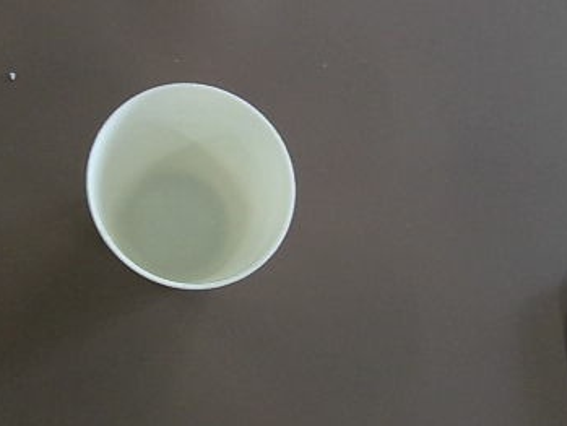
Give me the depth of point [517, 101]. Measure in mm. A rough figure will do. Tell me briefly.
Close to 407 mm.

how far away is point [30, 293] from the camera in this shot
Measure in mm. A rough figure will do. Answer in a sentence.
The depth is 331 mm.

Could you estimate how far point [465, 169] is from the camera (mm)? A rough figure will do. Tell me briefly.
Around 392 mm.

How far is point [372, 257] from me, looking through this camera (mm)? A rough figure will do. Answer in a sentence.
The depth is 371 mm.

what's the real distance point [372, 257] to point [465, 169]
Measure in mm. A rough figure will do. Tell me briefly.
Approximately 69 mm.

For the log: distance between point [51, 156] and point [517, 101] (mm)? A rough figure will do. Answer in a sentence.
They're about 242 mm apart.

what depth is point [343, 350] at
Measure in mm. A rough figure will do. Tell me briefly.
358 mm.

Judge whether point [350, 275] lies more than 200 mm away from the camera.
yes

